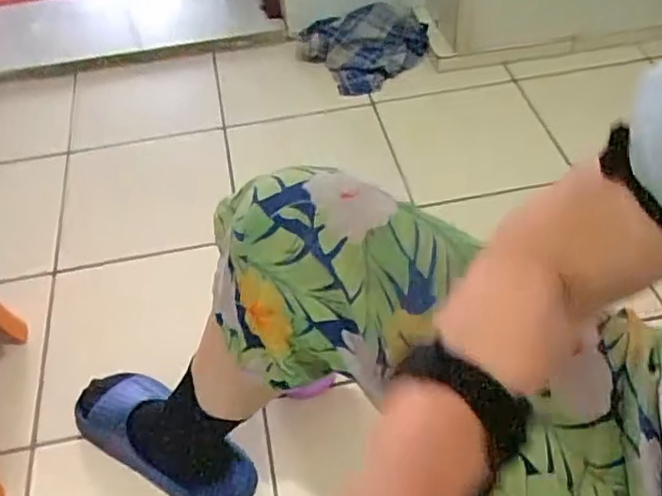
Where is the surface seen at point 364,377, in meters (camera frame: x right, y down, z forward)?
(0.026, 0.100, 0.489)

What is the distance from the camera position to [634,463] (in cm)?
39.7

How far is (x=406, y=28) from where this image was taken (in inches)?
48.95

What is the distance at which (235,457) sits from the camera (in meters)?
0.791

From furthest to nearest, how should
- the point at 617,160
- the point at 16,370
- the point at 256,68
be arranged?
the point at 256,68 → the point at 16,370 → the point at 617,160

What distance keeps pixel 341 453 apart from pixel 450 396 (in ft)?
1.889

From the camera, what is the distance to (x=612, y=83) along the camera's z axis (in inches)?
49.83

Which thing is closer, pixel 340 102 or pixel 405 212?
pixel 405 212

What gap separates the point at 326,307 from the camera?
464mm

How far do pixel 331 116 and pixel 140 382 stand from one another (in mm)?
626

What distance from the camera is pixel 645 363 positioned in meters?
0.420

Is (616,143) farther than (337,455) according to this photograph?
No

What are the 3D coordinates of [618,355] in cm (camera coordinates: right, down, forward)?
(19.7, 7.4, 42.9)

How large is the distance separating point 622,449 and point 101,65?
1.187 m

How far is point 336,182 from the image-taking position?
18.39 inches

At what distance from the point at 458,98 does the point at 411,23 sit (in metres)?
0.174

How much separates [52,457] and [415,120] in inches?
34.17

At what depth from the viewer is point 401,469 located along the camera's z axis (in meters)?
0.259

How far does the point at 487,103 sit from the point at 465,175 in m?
0.192

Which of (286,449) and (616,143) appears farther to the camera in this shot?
(286,449)

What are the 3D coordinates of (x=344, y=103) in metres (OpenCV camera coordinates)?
(0.027, -0.280, 1.227)

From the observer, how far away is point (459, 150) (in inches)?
53.43

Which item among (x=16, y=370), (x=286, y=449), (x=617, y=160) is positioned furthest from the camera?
(x=16, y=370)
